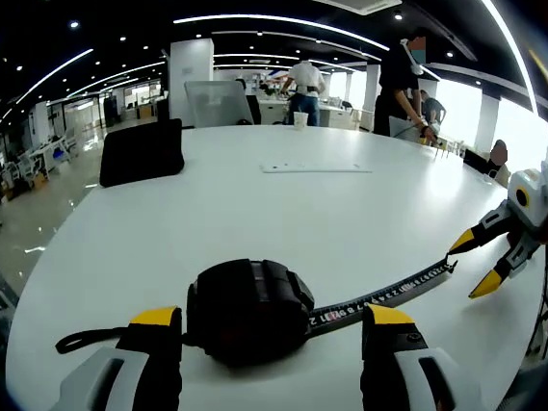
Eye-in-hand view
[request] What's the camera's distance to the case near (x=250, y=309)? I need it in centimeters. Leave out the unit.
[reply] 9.7
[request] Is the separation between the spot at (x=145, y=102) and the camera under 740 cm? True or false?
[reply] true
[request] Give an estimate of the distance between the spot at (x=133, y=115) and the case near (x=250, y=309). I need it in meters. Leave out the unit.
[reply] 6.354
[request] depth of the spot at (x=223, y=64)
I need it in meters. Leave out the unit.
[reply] 5.065
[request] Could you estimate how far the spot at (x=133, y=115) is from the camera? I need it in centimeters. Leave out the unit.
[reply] 430.6
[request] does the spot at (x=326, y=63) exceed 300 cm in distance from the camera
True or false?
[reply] true
